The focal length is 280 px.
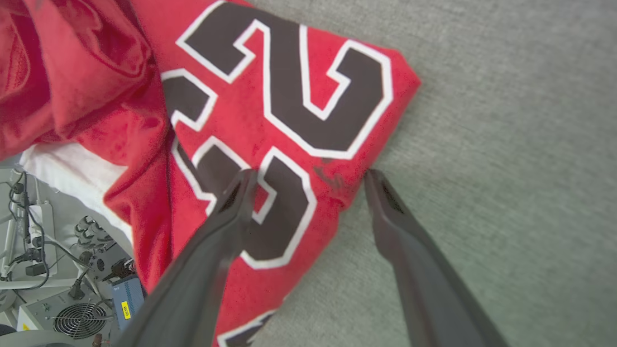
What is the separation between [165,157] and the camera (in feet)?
0.451

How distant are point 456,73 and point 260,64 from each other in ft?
0.247

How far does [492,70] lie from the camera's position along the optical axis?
0.097m

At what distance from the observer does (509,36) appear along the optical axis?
94 millimetres

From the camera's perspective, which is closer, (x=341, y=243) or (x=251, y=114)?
(x=251, y=114)

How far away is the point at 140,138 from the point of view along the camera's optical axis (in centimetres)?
13.4

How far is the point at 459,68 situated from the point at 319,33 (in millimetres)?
55

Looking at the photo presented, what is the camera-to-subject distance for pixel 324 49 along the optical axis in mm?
97

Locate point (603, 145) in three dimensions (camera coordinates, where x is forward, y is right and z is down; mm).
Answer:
(87, 99, -9)

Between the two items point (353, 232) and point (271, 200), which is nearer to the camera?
point (271, 200)

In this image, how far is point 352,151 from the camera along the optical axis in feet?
0.310

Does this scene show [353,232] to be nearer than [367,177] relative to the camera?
No

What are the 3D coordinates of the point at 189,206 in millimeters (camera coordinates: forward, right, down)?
(129, -56, 15)

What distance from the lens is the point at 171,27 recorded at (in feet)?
0.385

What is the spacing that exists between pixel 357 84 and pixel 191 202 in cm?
9.2

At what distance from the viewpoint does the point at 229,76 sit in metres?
0.109

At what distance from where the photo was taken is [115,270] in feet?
1.715

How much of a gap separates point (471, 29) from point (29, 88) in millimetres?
212

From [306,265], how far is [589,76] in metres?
0.119

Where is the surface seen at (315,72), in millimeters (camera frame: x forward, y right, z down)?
(98, 3, -37)
